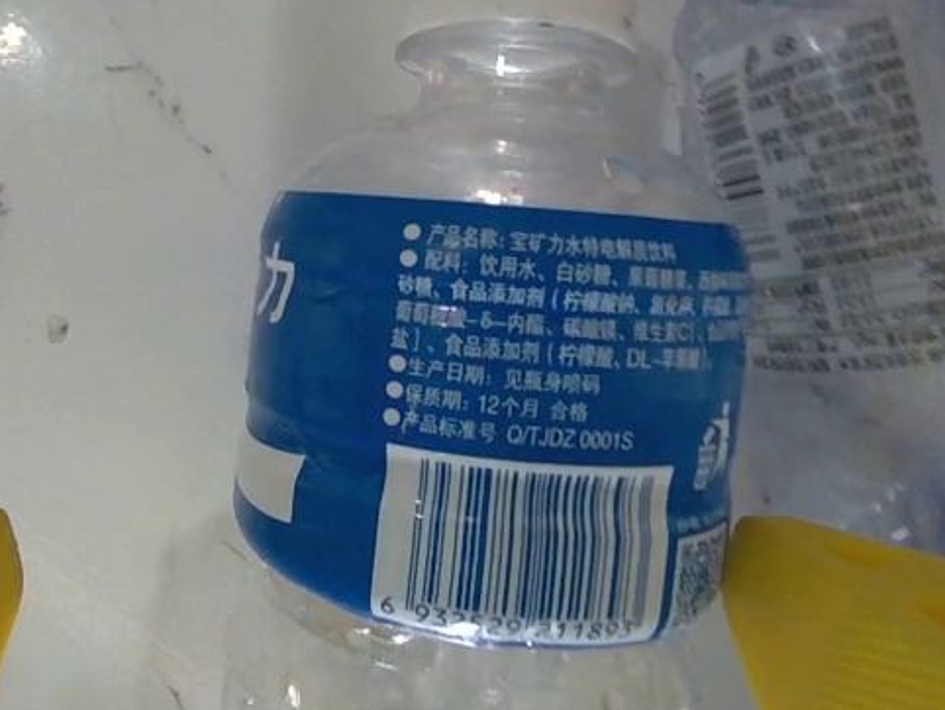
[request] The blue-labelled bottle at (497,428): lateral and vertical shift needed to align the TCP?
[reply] Right by 1.2 cm, up by 2.4 cm.
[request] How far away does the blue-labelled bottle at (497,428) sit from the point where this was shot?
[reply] Roughly 7.6 cm.
